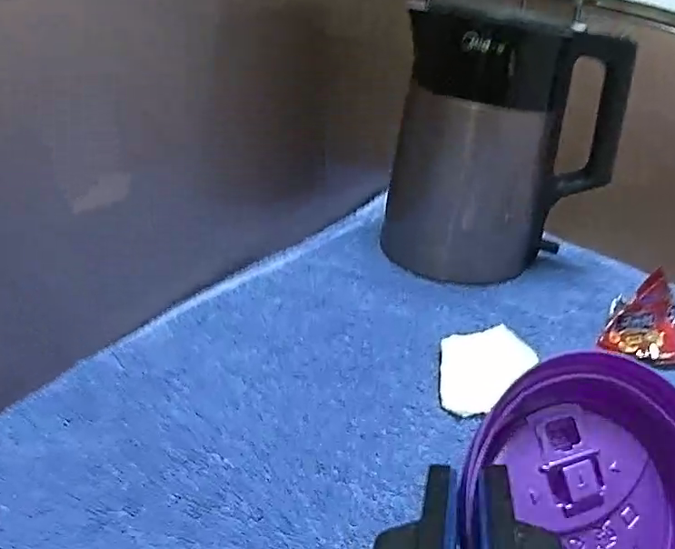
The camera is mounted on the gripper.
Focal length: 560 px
Along the viewing direction, how far away is point (398, 163)? (Unit: m) No need to be exact.
0.49 metres.

Estimate the real-world distance between point (74, 136) and point (278, 362). (Unit: m) No need to be exact.
0.21 metres.

Camera distance of point (278, 362)? (Unit: m) No need to be exact.
0.39 metres.

Let me know the depth of point (74, 136). (Unit: m) No need to be exact.
0.33 metres.

Along the viewing direction, how far away is point (93, 145)? (Unit: m) No need to be exact.
0.34 metres.

Depth reading at point (144, 419)? (Unit: m) No need to be exact.
0.33 metres.

How far back from the lens is point (301, 267)? (Unit: m) No need to be exact.
0.50 metres.

